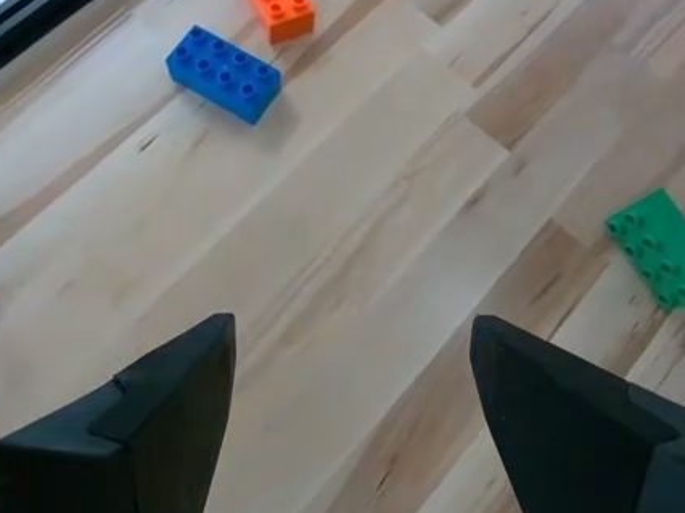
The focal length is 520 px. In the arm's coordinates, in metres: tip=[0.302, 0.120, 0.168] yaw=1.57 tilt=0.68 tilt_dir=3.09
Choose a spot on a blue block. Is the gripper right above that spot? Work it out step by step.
Blue block: pixel (213, 68)
Spot straight below the gripper: (322, 394)
Gap right in the picture ≈ -0.066 m
Gap up in the picture ≈ 0.188 m
Picture right, in the arm's axes = (cos(yaw), sin(yaw)) = (cos(1.57), sin(1.57)) = (0.001, 1.000)
Picture up, in the arm's axes = (-sin(yaw), cos(yaw)) = (-1.000, 0.001)
Move = gap right * picture right + gap up * picture up = -0.066 * (0.001, 1.000) + 0.188 * (-1.000, 0.001) = (-0.188, -0.066) m
New position = tip + move = (0.302, 0.120) + (-0.188, -0.066) = (0.114, 0.054) m
Distance to move = sqrt((-0.188)^2 + (-0.066)^2) = 0.199 m
Lined up (within 0.02 m)? 0.199 >= 0.02, so no
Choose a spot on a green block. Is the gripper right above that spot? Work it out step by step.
Green block: pixel (677, 267)
Spot straight below the gripper: (322, 394)
Gap right in the picture ≈ 0.194 m
Gap up in the picture ≈ 0.064 m
Picture right, in the arm's axes = (cos(yaw), sin(yaw)) = (cos(1.57), sin(1.57)) = (0.001, 1.000)
Picture up, in the arm's axes = (-sin(yaw), cos(yaw)) = (-1.000, 0.001)
Move = gap right * picture right + gap up * picture up = 0.194 * (0.001, 1.000) + 0.064 * (-1.000, 0.001) = (-0.064, 0.194) m
New position = tip + move = (0.302, 0.120) + (-0.064, 0.194) = (0.238, 0.314) m
Distance to move = sqrt((-0.064)^2 + 0.194^2) = 0.204 m
Lined up (within 0.02 m)? 0.204 >= 0.02, so no
